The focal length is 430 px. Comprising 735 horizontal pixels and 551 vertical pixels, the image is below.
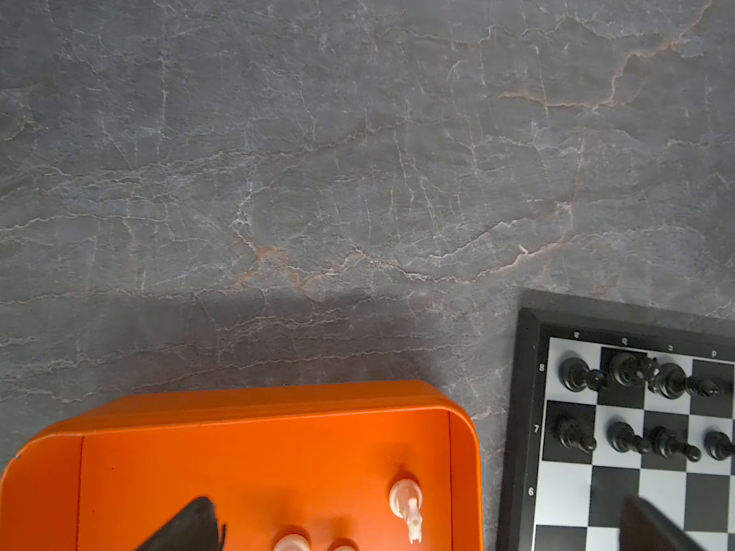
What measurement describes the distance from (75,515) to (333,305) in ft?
0.490

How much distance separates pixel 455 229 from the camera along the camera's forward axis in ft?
0.828

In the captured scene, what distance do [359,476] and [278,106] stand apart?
196 mm

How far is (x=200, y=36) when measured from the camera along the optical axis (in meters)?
0.249

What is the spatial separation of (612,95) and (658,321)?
0.143 meters

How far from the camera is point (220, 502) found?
22.9 centimetres

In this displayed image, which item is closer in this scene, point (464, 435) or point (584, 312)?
point (464, 435)

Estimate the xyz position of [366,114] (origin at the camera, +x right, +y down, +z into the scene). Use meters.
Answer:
(0.001, -0.088, 0.253)

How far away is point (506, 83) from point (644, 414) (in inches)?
8.12

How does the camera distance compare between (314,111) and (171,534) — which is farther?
(314,111)

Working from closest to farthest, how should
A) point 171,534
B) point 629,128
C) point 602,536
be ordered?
point 171,534 < point 602,536 < point 629,128

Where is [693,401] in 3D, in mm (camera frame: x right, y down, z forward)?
(200, 72, 239)

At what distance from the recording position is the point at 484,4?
0.263 meters

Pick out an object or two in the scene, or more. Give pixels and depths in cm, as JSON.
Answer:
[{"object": "orange tray", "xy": [36, 480], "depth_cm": 19.0}]

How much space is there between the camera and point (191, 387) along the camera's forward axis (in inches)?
9.30

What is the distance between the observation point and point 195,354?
0.778 ft

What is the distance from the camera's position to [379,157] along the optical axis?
0.252 meters

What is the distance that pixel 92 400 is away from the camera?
23.2 centimetres
